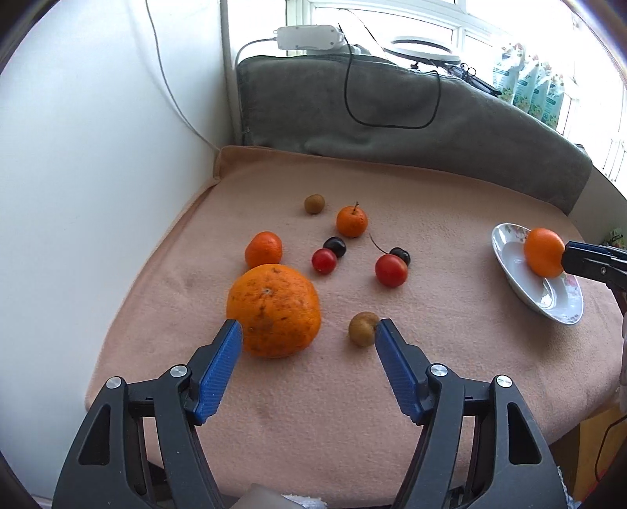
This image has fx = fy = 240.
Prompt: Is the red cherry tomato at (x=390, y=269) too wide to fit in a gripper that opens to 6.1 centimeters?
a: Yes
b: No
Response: b: No

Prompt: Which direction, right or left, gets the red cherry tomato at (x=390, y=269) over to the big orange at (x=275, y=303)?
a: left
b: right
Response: a: left

